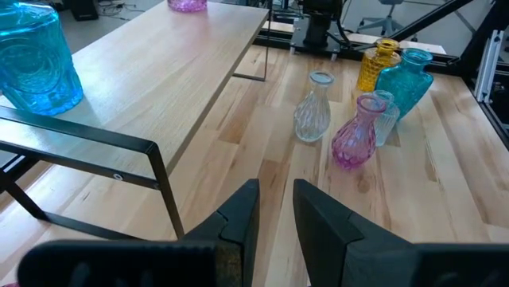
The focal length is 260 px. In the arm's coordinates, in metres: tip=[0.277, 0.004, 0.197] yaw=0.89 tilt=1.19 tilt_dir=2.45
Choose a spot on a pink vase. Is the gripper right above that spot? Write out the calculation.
Pink vase: at (354, 139)
Going straight down, the gripper lands: below the picture
Offset right in the picture ~ 0.132 m
Offset up in the picture ~ 0.207 m
Picture right, in the arm's axes = (cos(yaw), sin(yaw)) = (cos(0.89), sin(0.89)) = (0.629, 0.777)
Picture up, in the arm's axes = (-sin(yaw), cos(yaw)) = (-0.777, 0.629)
Move = offset right * picture right + offset up * picture up = 0.132 * (0.629, 0.777) + 0.207 * (-0.777, 0.629) = (-0.078, 0.233) m
Target = tip + move = (0.277, 0.004) + (-0.078, 0.233) = (0.199, 0.237) m
Length of the move = sqrt((-0.078)**2 + 0.233**2) = 0.246 m
Lined up (within 0.02 m)? 0.246 >= 0.02, so no
